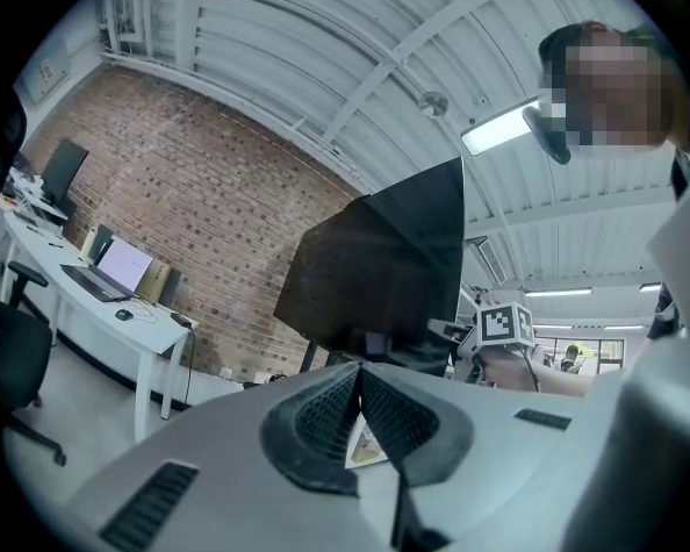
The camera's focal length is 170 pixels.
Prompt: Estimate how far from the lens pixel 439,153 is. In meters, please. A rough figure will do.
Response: 1.4 m

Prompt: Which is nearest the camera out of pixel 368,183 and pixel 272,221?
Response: pixel 272,221

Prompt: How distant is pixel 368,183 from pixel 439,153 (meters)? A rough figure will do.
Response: 0.8 m

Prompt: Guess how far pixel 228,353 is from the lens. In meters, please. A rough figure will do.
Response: 1.1 m

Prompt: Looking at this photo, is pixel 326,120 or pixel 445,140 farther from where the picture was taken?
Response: pixel 326,120

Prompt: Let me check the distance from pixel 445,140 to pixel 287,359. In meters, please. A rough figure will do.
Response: 2.4 m

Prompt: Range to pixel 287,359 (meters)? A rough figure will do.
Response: 1.4 m

